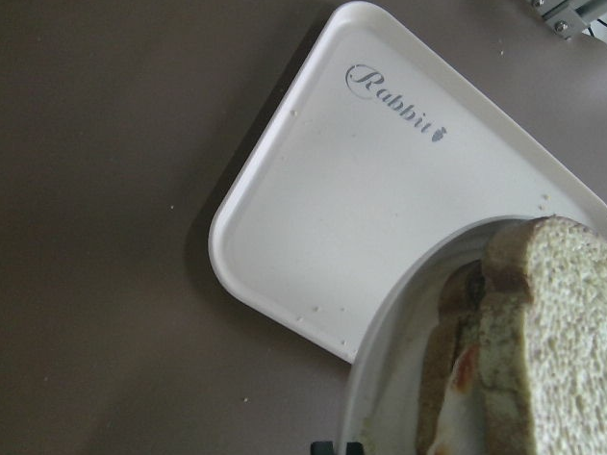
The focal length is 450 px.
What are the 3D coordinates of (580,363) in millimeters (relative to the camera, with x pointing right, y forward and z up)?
(96, 154, -47)

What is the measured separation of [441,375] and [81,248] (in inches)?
6.90

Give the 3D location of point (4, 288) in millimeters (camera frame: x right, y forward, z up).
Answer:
(-136, 204, -28)

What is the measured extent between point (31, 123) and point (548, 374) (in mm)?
248

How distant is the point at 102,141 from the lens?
23.3cm

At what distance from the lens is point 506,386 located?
0.143m

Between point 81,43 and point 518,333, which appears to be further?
point 81,43

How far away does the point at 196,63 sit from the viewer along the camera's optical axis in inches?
10.32

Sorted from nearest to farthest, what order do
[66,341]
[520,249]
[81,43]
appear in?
[520,249], [66,341], [81,43]

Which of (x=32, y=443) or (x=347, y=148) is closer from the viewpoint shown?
(x=32, y=443)

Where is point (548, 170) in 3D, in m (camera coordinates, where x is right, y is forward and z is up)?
(0.201, 0.366, 0.047)

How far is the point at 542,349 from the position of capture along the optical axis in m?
0.146

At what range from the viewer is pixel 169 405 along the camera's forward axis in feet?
0.733

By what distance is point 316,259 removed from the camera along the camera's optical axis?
269mm

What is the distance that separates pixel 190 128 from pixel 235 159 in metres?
0.030

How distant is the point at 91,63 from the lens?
23.8 centimetres

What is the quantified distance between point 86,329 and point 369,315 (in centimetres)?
15.8

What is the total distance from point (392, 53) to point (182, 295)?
22.4cm

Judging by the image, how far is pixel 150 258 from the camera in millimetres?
232

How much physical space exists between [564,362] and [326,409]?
0.143m

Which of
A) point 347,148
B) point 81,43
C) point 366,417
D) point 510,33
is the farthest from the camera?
point 510,33

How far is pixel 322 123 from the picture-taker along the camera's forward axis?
288 millimetres

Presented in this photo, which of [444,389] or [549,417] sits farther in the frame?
[444,389]
